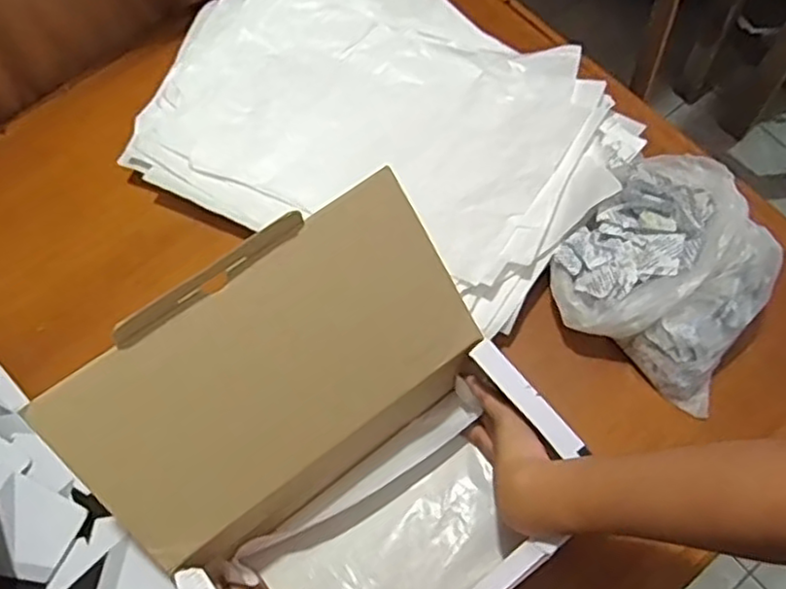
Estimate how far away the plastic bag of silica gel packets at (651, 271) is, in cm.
58.4
